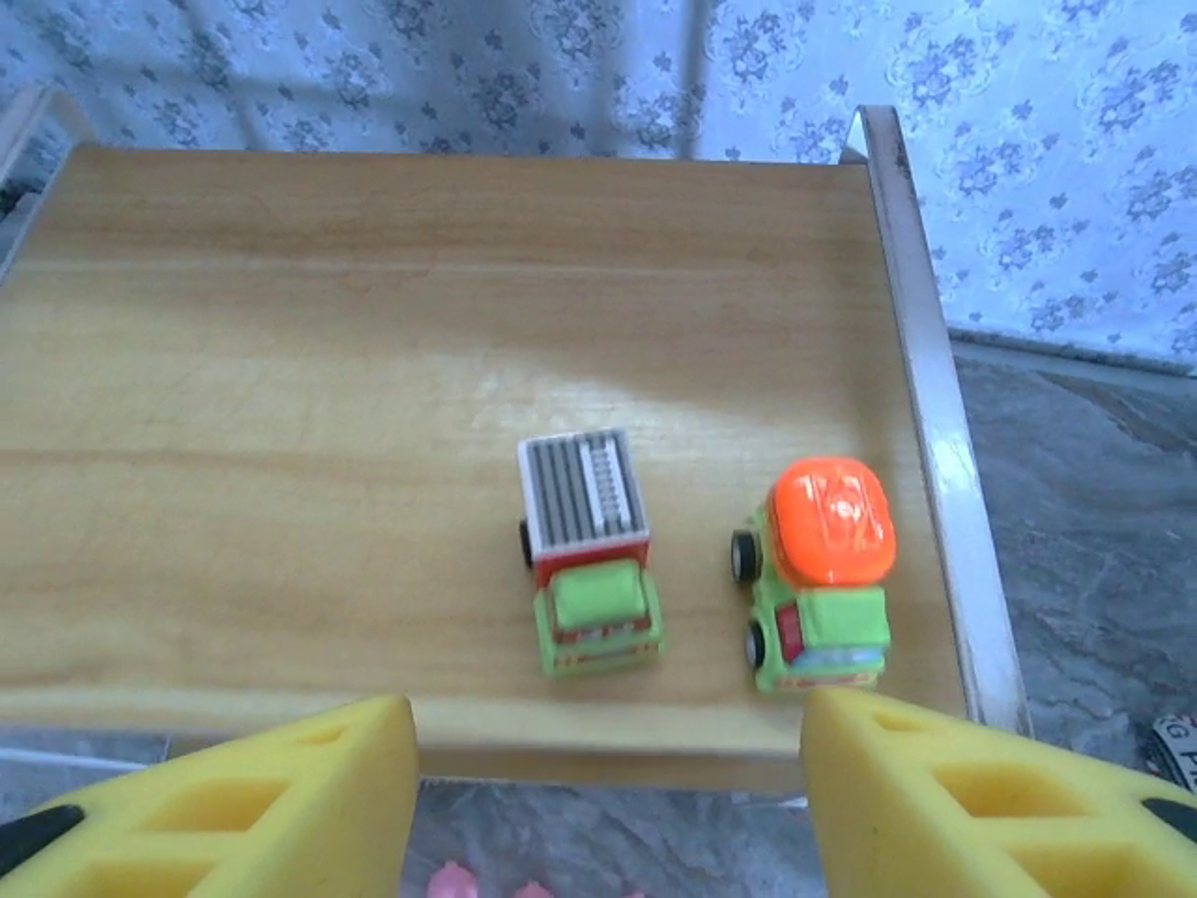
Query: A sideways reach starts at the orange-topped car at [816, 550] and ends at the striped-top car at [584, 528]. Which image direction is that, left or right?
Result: left
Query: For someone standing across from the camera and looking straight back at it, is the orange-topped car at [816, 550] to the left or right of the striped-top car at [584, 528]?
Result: left
